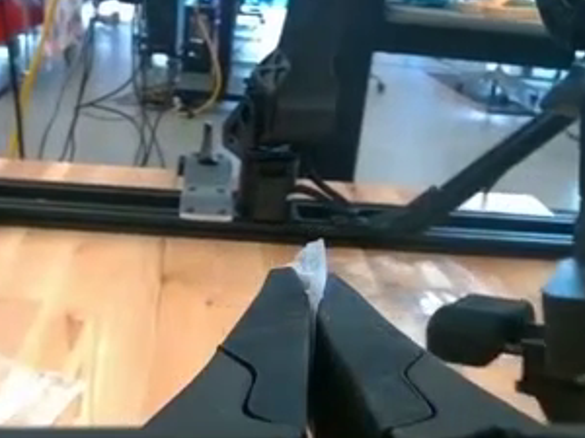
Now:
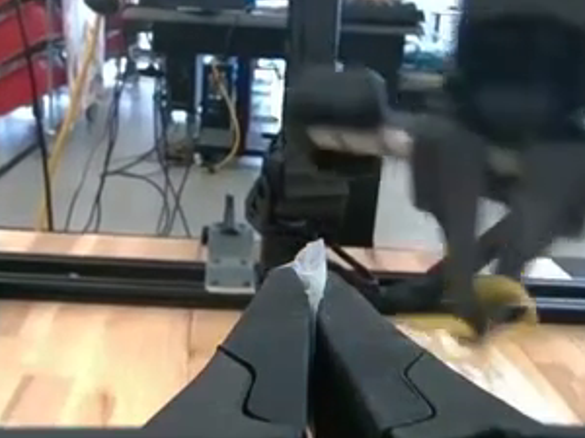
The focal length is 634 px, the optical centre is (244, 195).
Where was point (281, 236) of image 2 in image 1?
[262, 163]
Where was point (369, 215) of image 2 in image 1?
[351, 151]
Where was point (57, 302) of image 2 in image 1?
[24, 227]
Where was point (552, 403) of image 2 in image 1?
hidden
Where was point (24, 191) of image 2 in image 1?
out of view
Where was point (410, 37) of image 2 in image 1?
out of view
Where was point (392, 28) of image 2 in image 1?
out of view
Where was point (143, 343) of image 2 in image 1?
[114, 269]
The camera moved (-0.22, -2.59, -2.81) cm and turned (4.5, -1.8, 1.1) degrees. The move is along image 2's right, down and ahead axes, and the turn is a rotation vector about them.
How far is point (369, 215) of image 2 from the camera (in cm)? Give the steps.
Same point in image 1: (351, 151)
Lens distortion: small
With the camera's turn undone = (351, 151) rotated by (-4.5, 1.8, -1.1) degrees = (371, 199)
Shift in y = 199 − 215 = -16 px
Pixels from centre = 199 − 195 = 4 px
Depth = (focal length × move down − pixels from centre × move ahead) / shift = (634 × (-2.59) − 4 × (-2.81)) / (-16) = (-1642.06 − (-11.24)) / (-16) = -1630.82 / (-16) = 101.9 cm
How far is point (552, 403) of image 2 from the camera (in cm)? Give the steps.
Same point in image 1: hidden, so can't triangulate
Depth by eye ≈ 51.6 cm
